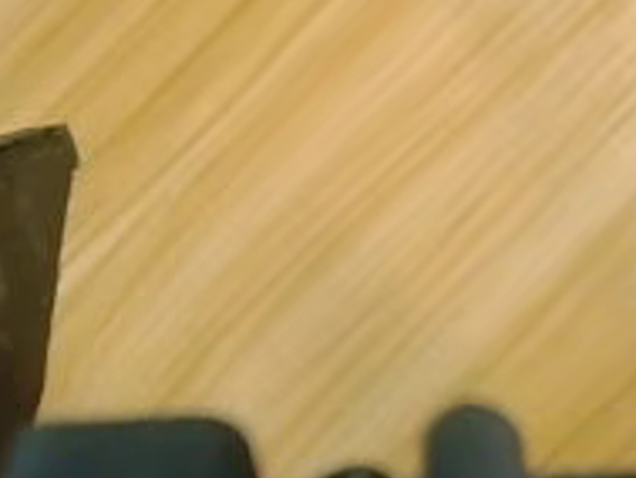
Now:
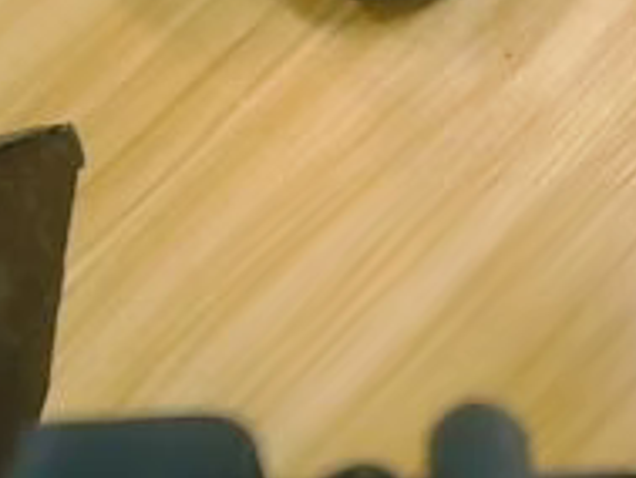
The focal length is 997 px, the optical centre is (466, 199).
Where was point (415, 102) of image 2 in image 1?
[525, 20]
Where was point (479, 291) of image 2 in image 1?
[605, 258]
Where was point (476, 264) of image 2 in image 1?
[601, 225]
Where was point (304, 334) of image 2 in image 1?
[393, 309]
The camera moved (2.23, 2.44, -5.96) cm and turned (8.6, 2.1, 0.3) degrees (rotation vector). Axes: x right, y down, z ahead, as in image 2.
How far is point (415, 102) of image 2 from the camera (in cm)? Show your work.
In image 1: (525, 20)
Lens distortion: small
Without the rotation = (525, 20) rotated by (-8.6, -2.1, -0.3) degrees = (487, 171)
Shift in x = 487 - 415 = 72 px
Pixels from centre = 487 - 466 = 21 px
Depth = (focal length * move right - pixels from centre * move ahead) / shift = (997 * 2.23 - 21 * (-5.96)) / 72 = (2223.31 - (-125.16)) / 72 = 2348.47 / 72 = 32.6 cm
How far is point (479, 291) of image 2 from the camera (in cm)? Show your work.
In image 1: (605, 258)
Lens distortion: small
Without the rotation = (605, 258) rotated by (-8.6, -2.1, -0.3) degrees = (571, 409)
Shift in y = 409 - 291 = 118 px
Pixels from centre = 409 - 199 = 210 px
Depth = (focal length * move down - pixels from centre * move ahead) / shift = (997 * 2.44 - 210 * (-5.96)) / 118 = (2432.68 - (-1251.6)) / 118 = 3684.28 / 118 = 31.2 cm
